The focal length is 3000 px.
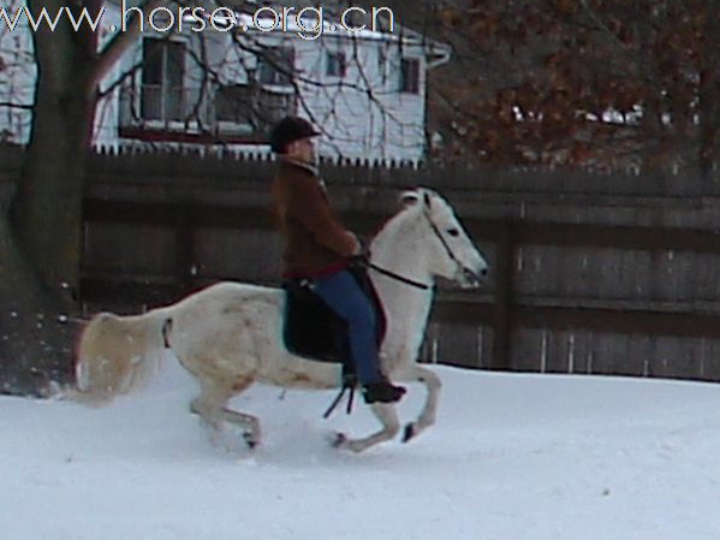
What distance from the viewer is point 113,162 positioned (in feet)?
89.9

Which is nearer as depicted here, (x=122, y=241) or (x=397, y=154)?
(x=122, y=241)

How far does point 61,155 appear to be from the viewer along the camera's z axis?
23.7m

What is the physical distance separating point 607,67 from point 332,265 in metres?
15.2

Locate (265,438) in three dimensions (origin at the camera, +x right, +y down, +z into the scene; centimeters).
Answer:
(-59, 104, 1861)

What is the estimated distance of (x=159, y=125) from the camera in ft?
187

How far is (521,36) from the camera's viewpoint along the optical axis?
102 feet

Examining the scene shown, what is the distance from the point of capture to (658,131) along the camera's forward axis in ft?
112

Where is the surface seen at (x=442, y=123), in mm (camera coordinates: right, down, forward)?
(1252, -2213, 45344)

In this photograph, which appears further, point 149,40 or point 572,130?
point 149,40

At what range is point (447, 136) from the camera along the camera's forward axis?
162 ft

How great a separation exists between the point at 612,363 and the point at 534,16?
6.70 meters

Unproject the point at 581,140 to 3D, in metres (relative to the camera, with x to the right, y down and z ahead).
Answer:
(2.50, -1.47, 34.03)

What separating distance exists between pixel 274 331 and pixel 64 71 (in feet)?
21.9

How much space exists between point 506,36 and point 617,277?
6697mm

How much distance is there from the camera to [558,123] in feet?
105

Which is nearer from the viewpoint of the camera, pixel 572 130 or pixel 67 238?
pixel 67 238

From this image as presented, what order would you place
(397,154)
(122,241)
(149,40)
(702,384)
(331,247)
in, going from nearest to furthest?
(331,247), (702,384), (122,241), (149,40), (397,154)

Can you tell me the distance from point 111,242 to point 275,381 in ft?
32.6

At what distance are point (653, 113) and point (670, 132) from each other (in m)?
0.75

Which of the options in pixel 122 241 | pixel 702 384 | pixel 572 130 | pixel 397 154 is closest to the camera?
pixel 702 384

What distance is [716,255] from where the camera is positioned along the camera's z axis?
24.5 m

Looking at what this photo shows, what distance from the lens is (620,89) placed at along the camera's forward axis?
103 feet
